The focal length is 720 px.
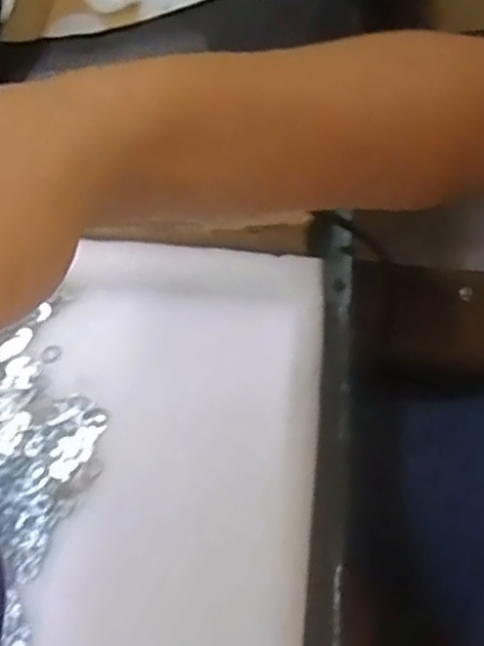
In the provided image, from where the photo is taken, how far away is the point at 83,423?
18.90 inches

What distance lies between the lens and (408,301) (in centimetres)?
90.8

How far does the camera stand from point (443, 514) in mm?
598

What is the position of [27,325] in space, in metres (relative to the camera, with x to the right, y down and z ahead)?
(-0.137, -0.003, 0.509)

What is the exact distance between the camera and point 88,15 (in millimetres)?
615

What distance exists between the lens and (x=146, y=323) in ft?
1.646

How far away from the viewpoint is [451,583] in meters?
0.592

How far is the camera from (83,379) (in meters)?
0.502

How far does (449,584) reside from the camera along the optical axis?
592mm

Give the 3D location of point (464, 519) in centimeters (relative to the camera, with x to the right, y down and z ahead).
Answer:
(18.1, 15.5, 59.3)

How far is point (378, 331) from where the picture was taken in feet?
3.370

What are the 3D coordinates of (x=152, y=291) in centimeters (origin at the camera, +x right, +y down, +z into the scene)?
(-5.6, -2.4, 50.0)
